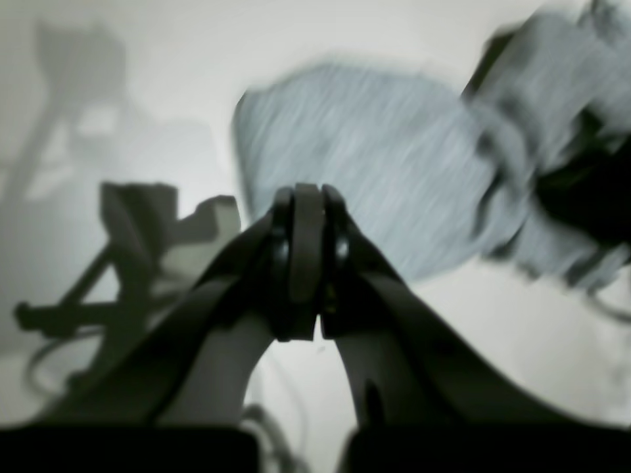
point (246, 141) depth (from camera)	0.242 meters
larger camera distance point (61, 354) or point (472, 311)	point (472, 311)
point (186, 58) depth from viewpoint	0.236 meters
